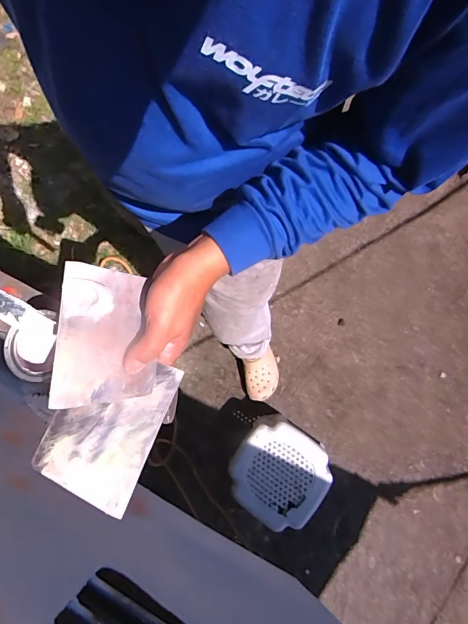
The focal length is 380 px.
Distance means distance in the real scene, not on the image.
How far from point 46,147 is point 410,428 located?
1697mm

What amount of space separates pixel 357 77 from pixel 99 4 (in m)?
0.17

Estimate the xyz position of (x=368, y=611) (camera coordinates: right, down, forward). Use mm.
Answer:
(416, 929, 1176)

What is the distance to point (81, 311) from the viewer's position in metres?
0.38

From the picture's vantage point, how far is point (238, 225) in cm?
36.6

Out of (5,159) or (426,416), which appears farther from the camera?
(5,159)

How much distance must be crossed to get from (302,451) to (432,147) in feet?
3.22

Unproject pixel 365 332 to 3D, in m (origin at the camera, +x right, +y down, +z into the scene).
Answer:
(0.459, 0.071, 1.329)

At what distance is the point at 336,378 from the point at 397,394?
0.20 m

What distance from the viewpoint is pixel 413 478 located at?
1.24 metres

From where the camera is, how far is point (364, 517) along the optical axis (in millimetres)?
1218

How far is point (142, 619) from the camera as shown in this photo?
1.260ft

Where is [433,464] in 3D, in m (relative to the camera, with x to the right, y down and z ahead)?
(0.654, 0.501, 1.247)

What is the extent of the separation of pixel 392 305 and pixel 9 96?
5.660 ft

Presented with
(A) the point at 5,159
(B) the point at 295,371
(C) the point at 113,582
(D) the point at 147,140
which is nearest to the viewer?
(D) the point at 147,140

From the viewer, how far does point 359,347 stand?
4.390ft

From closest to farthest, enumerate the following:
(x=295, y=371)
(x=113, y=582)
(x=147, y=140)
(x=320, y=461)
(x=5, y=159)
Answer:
(x=147, y=140) → (x=113, y=582) → (x=320, y=461) → (x=295, y=371) → (x=5, y=159)

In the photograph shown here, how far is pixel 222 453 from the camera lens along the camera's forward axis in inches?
51.55

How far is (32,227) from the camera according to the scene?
144.0cm

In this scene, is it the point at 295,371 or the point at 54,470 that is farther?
the point at 295,371

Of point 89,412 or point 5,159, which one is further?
point 5,159

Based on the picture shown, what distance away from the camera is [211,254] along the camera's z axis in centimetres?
36.4

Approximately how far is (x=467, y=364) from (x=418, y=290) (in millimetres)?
301
